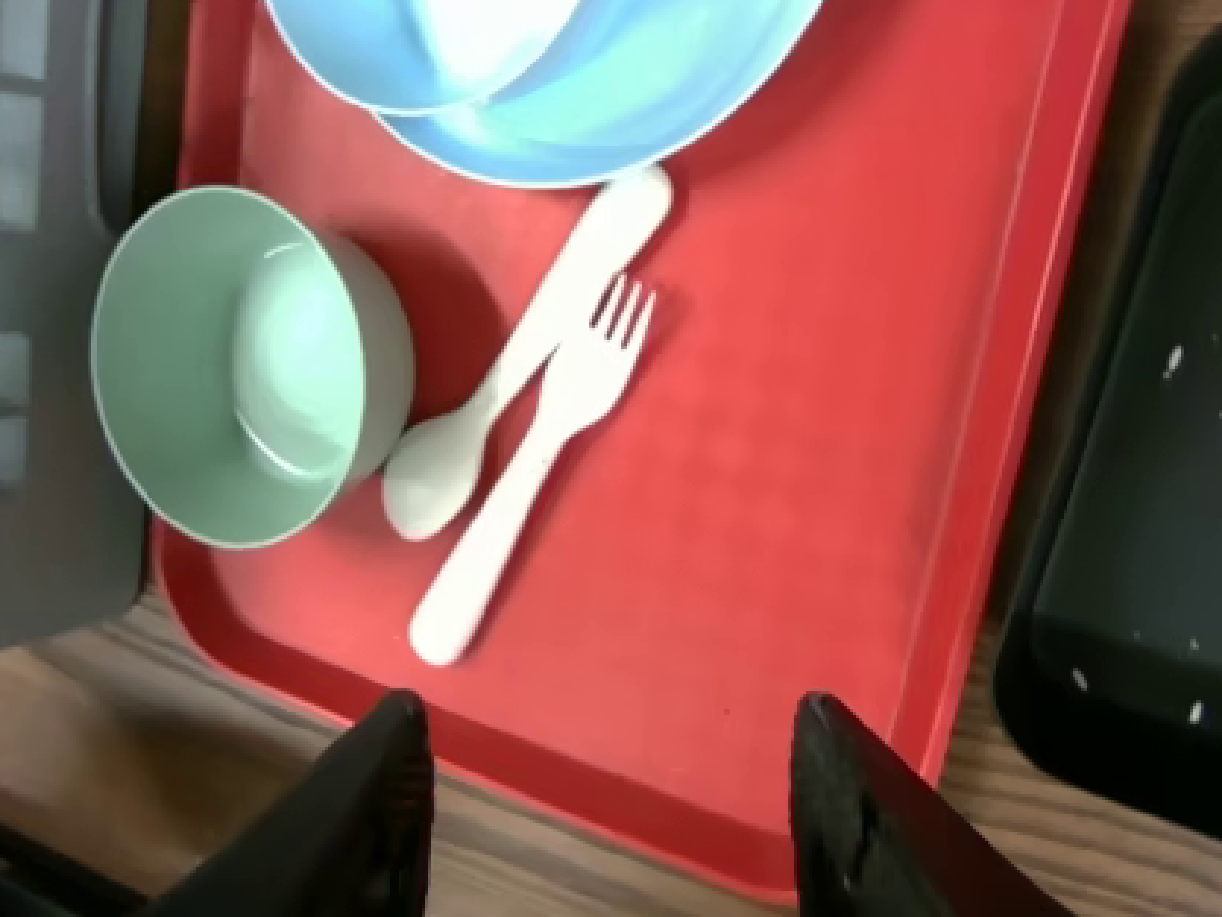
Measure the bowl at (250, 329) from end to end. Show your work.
Actual span ≈ 11.2 cm
Endpoints: (167, 517), (315, 233)
Span in pixels = √((315 − 167)² + (517 − 233)²) = 320 px
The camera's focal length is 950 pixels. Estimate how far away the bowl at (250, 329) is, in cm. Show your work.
Distance from the camera = focal length × actual span / span in pixels = 950 × 11.2 / 320 = 33.2 cm
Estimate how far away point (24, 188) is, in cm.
32.8
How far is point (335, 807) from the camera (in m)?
0.067
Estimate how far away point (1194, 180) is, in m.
0.237
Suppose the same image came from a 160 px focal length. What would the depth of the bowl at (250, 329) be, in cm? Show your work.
Distance from the camera = focal length × actual span / span in pixels = 160 × 11.2 / 320 = 5.6 cm
